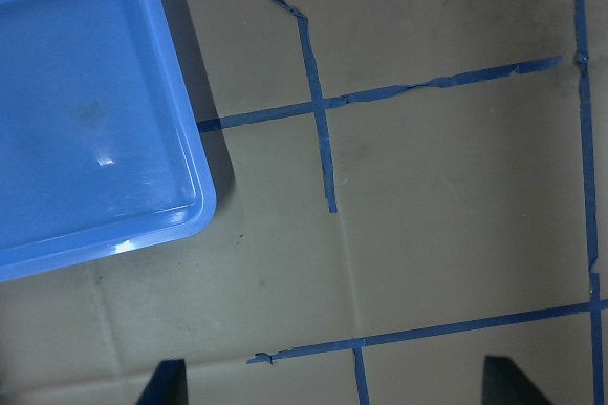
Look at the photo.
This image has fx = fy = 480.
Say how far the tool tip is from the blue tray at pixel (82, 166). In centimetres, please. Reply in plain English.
Roughly 37.8cm.
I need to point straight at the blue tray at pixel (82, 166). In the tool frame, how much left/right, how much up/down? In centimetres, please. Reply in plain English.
It's 21.5cm to the left and 5.6cm up.
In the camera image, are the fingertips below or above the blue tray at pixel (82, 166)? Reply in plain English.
The fingertips appear below the blue tray at pixel (82, 166) in the camera image.
